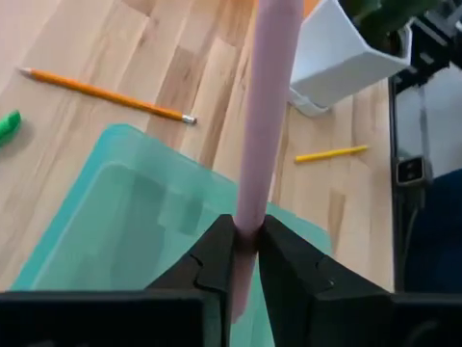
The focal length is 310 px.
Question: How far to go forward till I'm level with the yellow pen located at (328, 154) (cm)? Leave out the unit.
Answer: 35.4

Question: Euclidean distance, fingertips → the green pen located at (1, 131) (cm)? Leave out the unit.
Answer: 27.0

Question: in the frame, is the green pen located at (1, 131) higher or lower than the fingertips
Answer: higher

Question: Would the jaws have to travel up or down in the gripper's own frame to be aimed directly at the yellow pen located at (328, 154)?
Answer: down

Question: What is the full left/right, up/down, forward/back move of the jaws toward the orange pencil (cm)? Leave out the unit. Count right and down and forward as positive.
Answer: [-18.9, -4.3, 22.6]

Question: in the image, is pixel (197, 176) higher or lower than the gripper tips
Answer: higher

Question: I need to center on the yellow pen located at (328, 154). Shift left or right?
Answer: right

